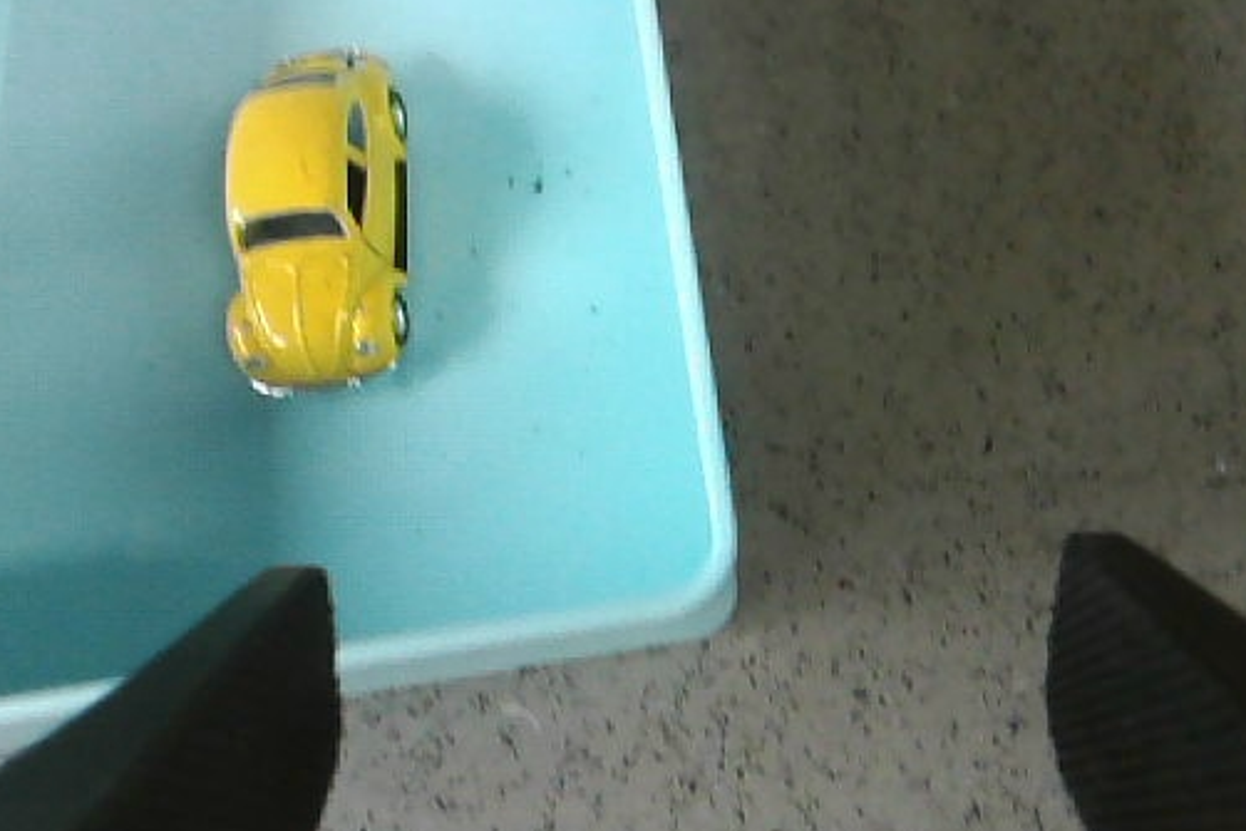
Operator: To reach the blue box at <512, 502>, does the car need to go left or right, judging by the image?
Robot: right
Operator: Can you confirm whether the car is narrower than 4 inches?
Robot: yes
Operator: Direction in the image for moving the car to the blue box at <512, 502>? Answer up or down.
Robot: down
